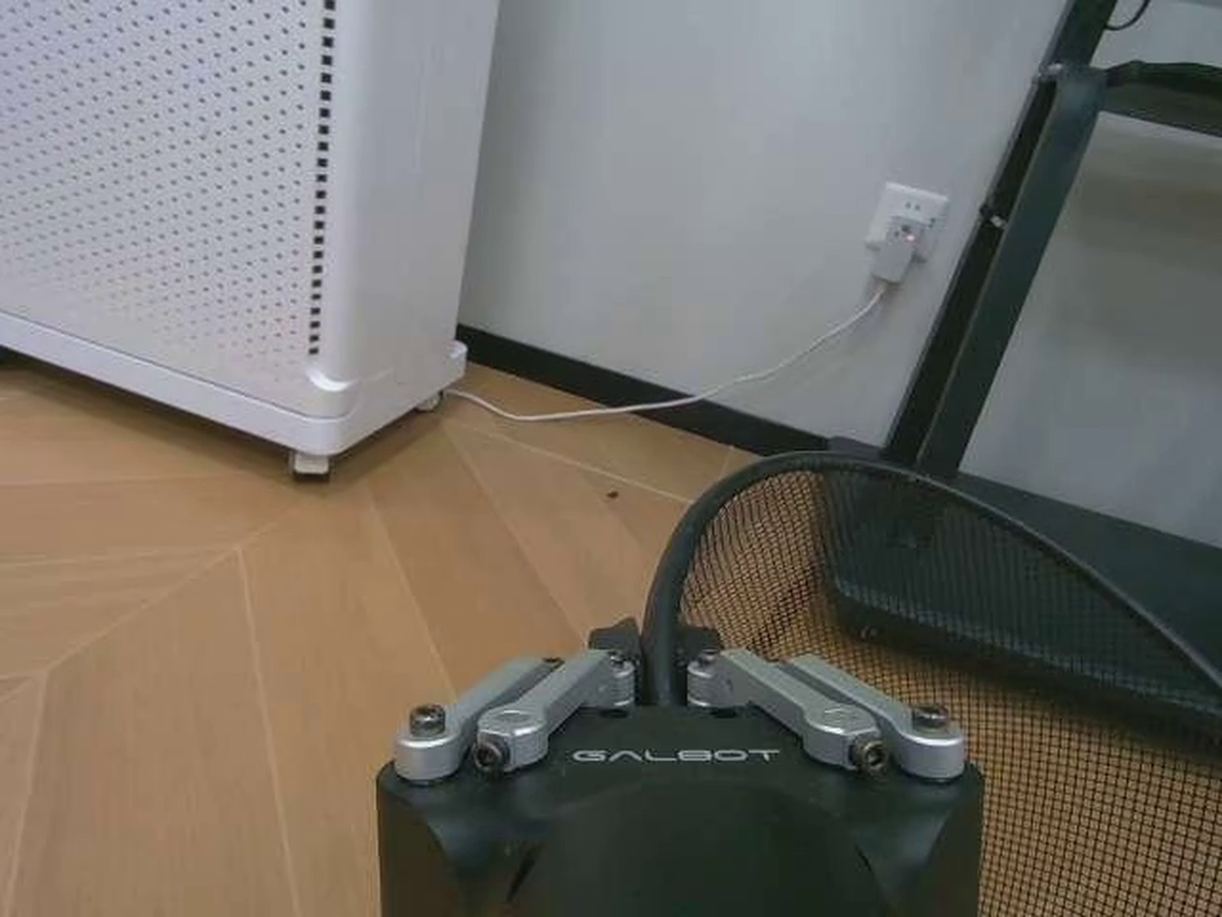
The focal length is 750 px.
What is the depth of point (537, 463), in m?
1.017
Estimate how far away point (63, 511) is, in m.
0.712
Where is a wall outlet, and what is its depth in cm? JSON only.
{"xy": [902, 201], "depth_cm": 100.5}
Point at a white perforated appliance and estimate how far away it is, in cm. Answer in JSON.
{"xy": [239, 176], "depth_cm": 68.9}
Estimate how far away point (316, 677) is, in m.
0.604
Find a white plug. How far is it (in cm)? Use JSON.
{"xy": [902, 243], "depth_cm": 99.9}
